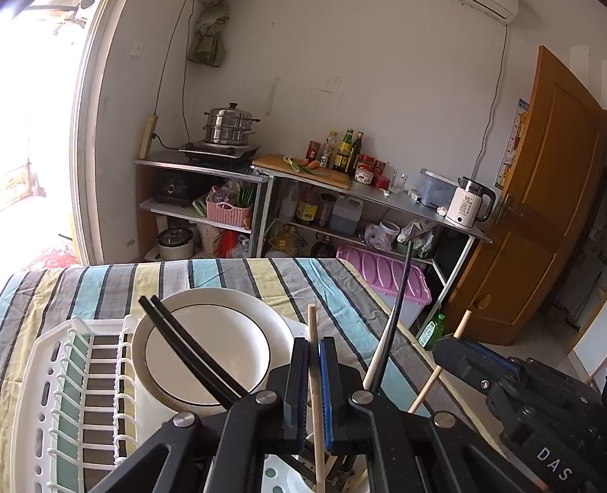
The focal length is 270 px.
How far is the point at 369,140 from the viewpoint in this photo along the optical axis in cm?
141.6

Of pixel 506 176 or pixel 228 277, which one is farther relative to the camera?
pixel 506 176

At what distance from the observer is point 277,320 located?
260 mm

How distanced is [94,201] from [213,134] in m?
0.672

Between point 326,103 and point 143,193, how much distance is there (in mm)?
1139

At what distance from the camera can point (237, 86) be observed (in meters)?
1.369

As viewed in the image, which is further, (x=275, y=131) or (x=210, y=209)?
(x=275, y=131)

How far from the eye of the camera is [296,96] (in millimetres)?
1376

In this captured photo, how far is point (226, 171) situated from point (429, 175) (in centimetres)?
101.0

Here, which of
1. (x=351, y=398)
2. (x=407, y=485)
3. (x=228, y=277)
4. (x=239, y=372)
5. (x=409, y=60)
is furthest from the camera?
(x=409, y=60)

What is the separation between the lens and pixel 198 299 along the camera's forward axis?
0.262 meters

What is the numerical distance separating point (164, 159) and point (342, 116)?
0.990 metres

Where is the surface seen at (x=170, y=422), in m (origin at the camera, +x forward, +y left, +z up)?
(0.060, 0.042, -0.052)

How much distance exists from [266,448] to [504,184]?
1.538m

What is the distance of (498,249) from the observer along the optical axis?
1.187 meters

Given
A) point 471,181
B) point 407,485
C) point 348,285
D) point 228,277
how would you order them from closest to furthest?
1. point 407,485
2. point 228,277
3. point 348,285
4. point 471,181

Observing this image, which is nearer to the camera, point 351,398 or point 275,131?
point 351,398

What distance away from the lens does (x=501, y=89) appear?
1099 millimetres

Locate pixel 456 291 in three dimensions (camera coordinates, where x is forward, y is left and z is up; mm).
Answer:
(1331, -881, -242)

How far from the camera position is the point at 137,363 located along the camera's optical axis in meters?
0.175

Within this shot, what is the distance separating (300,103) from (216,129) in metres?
0.518

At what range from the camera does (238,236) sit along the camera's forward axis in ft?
4.753

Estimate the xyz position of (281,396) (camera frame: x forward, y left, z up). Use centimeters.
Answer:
(7.8, 0.8, -5.0)
